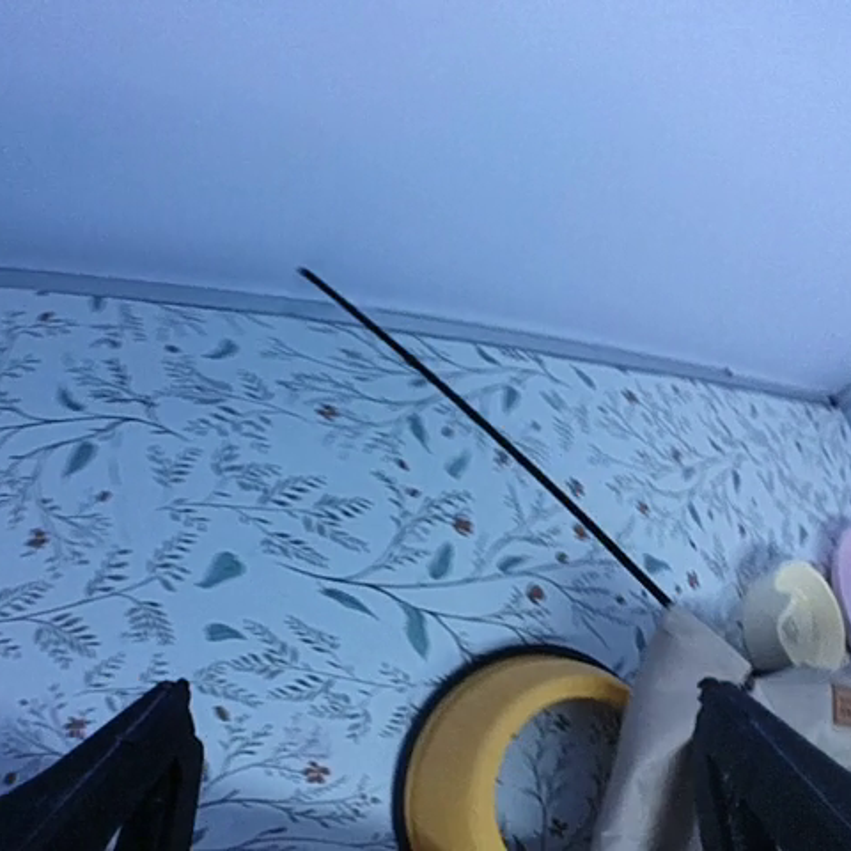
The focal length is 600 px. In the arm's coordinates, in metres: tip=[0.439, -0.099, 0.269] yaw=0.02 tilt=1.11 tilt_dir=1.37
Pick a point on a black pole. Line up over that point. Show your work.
Black pole: pixel (371, 327)
Where the gripper would land: (255, 758)
Error right in the image ~ 0.048 m
Error up in the image ~ 0.335 m
Image right, in the arm's axes = (cos(yaw), sin(yaw)) = (cos(0.02), sin(0.02)) = (1.000, 0.020)
Image up, in the arm's axes = (-sin(yaw), cos(yaw)) = (-0.020, 1.000)
Move = error right * image right + error up * image up = 0.048 * (1.000, 0.020) + 0.335 * (-0.020, 1.000) = (0.041, 0.336) m
Target = tip + move = (0.439, -0.099) + (0.041, 0.336) = (0.480, 0.237) m
Length of the move = sqrt(0.041**2 + 0.336**2) = 0.338 m
Lined up to begin with (within 0.02 m)? 0.338 >= 0.02, so no
